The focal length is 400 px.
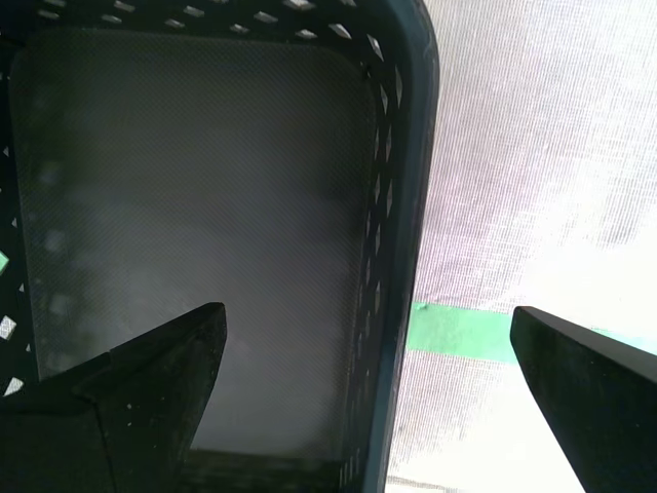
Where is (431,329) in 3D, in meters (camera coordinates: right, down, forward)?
(0.035, 0.030, 0.147)

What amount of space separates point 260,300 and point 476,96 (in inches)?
3.95

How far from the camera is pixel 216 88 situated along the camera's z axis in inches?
4.98

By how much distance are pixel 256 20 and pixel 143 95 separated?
0.157ft

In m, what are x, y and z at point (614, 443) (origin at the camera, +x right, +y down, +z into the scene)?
(0.051, 0.036, 0.073)

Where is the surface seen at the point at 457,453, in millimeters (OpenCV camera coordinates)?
(49, 83, 159)

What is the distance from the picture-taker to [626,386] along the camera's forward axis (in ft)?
0.229

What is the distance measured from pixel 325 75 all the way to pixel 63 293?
0.405 feet

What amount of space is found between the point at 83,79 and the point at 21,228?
0.189 feet

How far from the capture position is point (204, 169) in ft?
0.437

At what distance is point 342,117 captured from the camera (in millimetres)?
127

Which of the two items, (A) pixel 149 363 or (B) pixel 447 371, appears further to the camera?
(B) pixel 447 371

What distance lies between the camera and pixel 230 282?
14.3 cm

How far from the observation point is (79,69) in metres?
0.127

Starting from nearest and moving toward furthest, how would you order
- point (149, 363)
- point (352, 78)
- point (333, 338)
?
point (149, 363)
point (352, 78)
point (333, 338)

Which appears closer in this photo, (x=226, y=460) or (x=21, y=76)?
(x=21, y=76)

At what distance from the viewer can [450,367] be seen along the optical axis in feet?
0.493

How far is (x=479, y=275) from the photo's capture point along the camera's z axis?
0.141m

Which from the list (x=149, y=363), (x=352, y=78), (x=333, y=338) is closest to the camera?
(x=149, y=363)

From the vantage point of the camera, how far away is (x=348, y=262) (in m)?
0.139

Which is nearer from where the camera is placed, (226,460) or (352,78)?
(352,78)

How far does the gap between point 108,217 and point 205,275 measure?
40 millimetres

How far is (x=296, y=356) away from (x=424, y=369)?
0.049m
